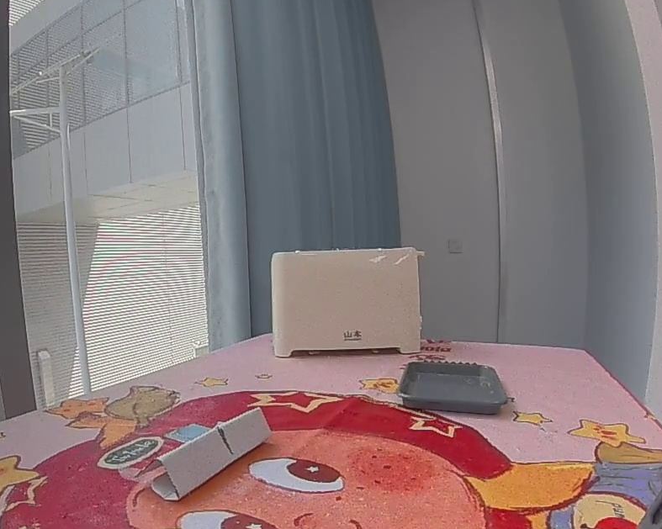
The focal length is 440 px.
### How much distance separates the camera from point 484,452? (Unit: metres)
approximately 0.317 metres

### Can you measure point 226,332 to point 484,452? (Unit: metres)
approximately 0.831 metres

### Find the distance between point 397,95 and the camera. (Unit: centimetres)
approximately 284.0 centimetres

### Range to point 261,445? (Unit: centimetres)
approximately 31.9 centimetres

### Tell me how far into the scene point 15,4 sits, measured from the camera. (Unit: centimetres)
approximately 72.0 centimetres

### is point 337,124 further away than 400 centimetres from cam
no

